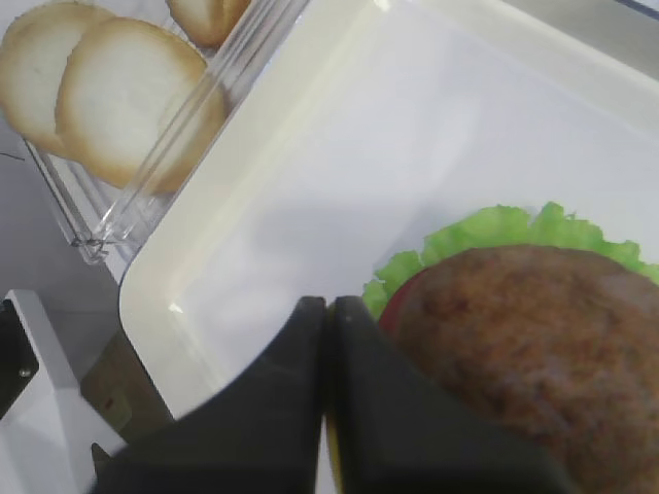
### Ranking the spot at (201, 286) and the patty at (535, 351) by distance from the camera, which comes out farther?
spot at (201, 286)

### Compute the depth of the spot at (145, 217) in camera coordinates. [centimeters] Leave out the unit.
28.7

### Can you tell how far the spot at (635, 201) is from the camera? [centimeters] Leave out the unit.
18.2

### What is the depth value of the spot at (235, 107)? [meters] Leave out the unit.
0.259

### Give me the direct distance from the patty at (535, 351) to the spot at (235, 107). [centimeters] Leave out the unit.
18.4

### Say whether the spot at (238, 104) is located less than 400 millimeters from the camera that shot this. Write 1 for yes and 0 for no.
1

